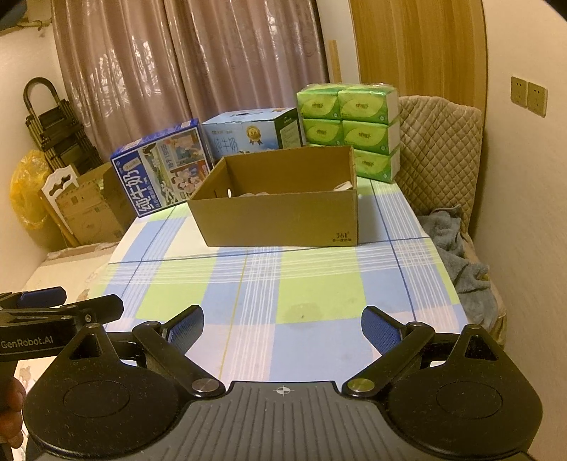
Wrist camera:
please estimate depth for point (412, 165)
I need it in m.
0.772 metres.
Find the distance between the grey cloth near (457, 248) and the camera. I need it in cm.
76.7 centimetres.
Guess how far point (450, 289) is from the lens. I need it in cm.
38.3 centimetres.
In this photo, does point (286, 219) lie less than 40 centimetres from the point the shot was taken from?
No.
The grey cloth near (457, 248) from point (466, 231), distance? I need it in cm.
18.0 centimetres.
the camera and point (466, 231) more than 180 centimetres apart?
No.
